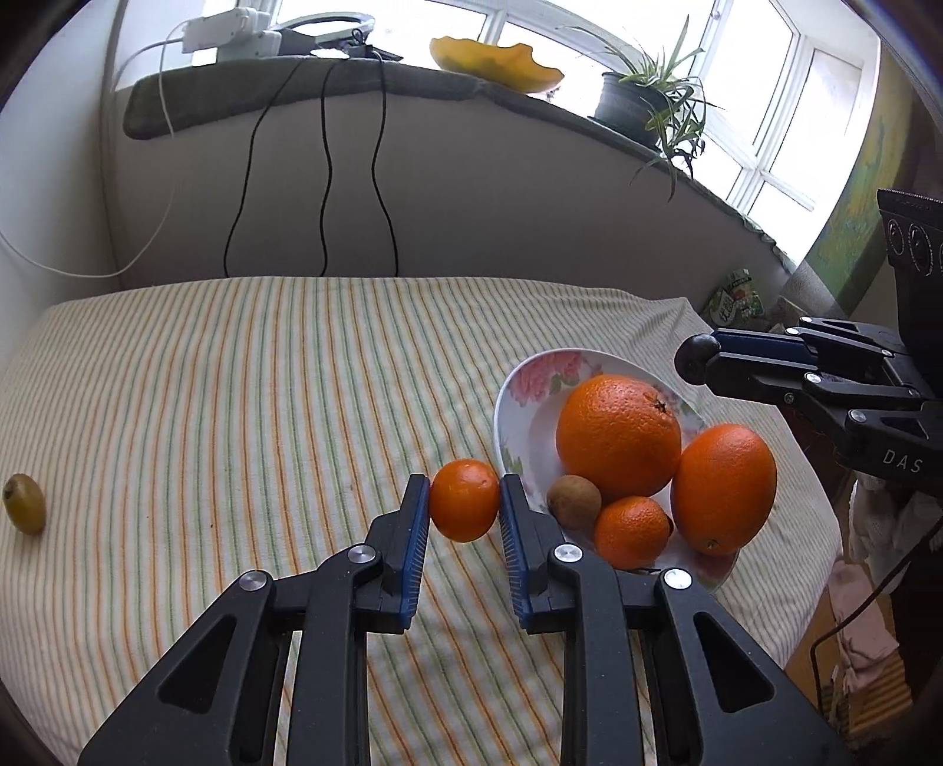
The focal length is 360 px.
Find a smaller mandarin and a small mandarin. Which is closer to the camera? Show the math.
Smaller mandarin: pixel (632, 531), depth ≈ 13.9 cm
Small mandarin: pixel (464, 499), depth ≈ 11.1 cm
Compare the depths: 11.1 < 13.9
Answer: small mandarin
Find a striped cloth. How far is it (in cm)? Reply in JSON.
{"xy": [248, 377], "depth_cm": 19.0}
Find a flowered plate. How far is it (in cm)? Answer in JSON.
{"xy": [519, 407], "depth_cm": 20.1}
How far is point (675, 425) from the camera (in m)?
0.17
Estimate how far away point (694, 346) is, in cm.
13.2
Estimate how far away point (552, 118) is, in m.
0.36
